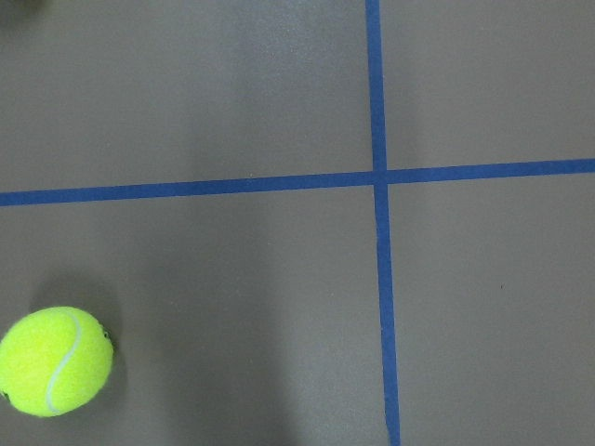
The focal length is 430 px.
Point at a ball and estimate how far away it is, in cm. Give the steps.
Pixel: (57, 352)
Endpoints: (56, 307), (56, 415)
Size in the image = 415 - 307 = 108 px
Physical size: about 6.7 cm
Distance from the camera = focal length * physical size / size in the image = 430 * 6.7 / 108 = 26.7 cm
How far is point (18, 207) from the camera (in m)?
0.319
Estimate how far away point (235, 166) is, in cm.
31.6
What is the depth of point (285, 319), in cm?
31.7
